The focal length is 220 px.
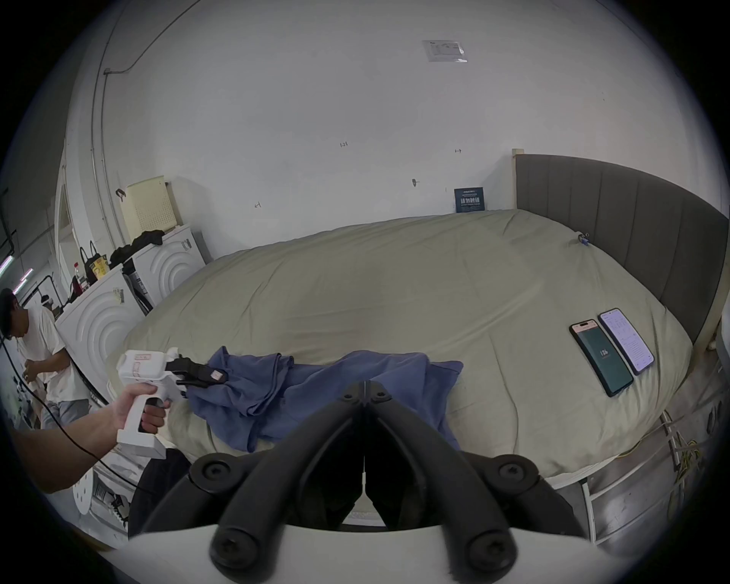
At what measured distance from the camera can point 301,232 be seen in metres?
1.303

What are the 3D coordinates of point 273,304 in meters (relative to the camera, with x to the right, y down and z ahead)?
(-0.258, 0.034, 0.574)

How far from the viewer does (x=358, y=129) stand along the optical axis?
3.101 ft

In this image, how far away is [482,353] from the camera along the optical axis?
31.2 centimetres

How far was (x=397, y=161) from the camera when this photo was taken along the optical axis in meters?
1.025

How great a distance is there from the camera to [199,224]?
134.0cm

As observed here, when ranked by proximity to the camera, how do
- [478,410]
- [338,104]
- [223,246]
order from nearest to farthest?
[478,410]
[338,104]
[223,246]

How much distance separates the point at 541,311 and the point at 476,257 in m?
0.260

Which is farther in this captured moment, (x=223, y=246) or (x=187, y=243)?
(x=223, y=246)

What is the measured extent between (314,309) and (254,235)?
3.775ft

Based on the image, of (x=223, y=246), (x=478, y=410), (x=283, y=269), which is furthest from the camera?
(x=223, y=246)

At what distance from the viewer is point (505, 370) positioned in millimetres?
273

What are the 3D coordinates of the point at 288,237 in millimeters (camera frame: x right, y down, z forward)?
(-502, -363, 1329)

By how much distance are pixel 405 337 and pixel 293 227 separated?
3.828ft

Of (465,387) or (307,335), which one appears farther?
(307,335)

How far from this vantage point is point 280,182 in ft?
3.743

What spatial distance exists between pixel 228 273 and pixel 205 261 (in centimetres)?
92.6

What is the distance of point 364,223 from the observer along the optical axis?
48.60 inches

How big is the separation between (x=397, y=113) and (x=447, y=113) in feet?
0.885

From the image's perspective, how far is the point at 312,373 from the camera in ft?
1.085

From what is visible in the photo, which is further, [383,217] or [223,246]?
[223,246]

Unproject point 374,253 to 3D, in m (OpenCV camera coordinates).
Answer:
(0.032, -0.130, 0.721)

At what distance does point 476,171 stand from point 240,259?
142.7 cm
